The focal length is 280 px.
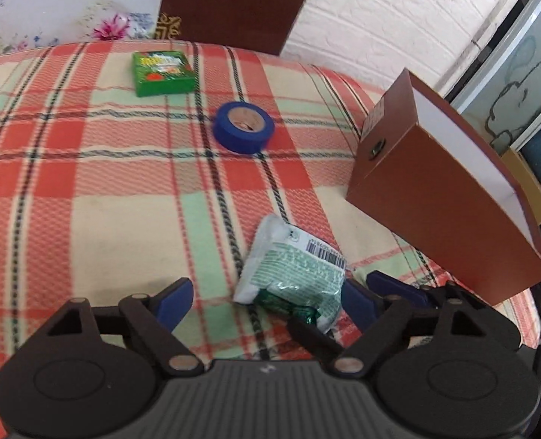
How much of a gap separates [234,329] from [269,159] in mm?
149

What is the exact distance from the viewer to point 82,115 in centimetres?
18.5

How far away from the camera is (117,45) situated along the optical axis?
0.814 ft

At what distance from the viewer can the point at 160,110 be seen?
0.22 metres

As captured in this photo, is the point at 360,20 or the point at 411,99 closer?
the point at 411,99

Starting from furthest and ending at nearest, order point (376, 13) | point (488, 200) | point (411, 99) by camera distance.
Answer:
point (376, 13), point (411, 99), point (488, 200)

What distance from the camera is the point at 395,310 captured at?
8.4cm

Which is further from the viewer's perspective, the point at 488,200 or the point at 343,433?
the point at 488,200

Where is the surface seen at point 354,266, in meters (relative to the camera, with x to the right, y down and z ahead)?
(0.067, 0.037, 0.213)

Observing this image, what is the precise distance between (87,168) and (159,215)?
6.7cm

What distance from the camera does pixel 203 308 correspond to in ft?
0.50

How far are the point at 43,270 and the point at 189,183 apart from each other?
11.8cm

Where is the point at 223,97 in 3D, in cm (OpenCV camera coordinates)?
(-4.7, -12.3, 26.2)

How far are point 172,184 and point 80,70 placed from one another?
0.18 metres

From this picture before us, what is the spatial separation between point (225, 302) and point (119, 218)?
85mm

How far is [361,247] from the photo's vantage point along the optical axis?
22.7cm

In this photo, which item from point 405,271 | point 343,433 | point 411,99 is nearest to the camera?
point 343,433

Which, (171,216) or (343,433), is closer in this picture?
(343,433)

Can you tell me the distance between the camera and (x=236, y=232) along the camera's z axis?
189 mm

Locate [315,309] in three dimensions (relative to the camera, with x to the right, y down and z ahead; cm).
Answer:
(2.7, 5.3, 15.8)

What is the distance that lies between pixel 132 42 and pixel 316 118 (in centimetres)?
24.9

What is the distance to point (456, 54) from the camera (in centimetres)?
48.0

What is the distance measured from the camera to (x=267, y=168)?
0.23m
